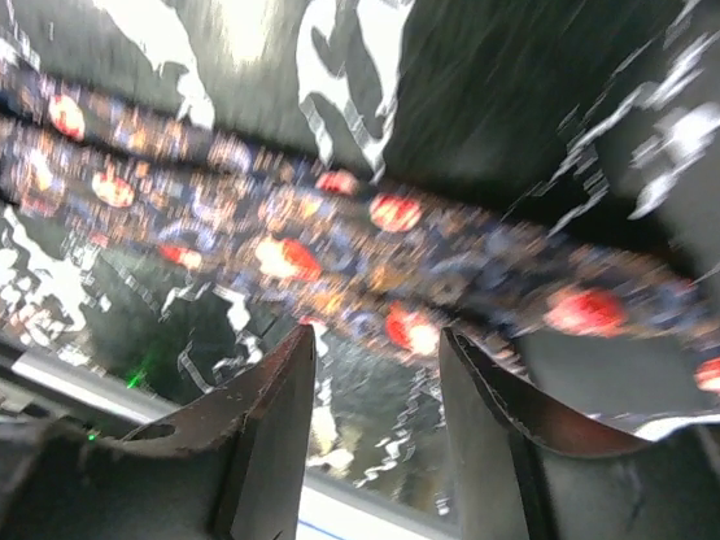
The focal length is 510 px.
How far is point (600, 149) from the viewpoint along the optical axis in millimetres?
109

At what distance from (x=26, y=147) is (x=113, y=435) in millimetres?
238

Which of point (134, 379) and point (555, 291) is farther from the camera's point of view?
point (134, 379)

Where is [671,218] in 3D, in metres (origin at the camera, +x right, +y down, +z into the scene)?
(0.072, -0.012, 0.113)

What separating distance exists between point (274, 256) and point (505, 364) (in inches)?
3.13

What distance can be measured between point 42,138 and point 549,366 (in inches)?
6.80

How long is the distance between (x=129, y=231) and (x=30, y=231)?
80mm

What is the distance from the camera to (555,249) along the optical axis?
0.13 meters

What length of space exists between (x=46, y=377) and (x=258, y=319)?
0.23 m

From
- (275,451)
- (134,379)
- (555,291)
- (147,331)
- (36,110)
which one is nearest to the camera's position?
(275,451)

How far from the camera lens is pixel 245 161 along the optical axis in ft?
0.47

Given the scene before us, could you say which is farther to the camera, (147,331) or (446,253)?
(147,331)

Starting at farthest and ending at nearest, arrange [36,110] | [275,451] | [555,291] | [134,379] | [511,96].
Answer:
[134,379], [36,110], [555,291], [511,96], [275,451]

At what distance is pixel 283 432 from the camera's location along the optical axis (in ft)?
0.30

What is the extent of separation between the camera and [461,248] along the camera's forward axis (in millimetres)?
135

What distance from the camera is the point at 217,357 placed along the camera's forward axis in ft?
0.79

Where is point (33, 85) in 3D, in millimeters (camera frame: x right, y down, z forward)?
(-97, -55, 153)

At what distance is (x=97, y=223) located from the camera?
0.17 metres

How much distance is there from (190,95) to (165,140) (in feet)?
0.06

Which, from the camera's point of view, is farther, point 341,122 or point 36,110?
point 36,110

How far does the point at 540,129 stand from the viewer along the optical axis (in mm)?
110

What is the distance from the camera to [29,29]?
0.14 m

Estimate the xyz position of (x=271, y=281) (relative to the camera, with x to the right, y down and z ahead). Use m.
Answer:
(-0.028, 0.004, 0.165)
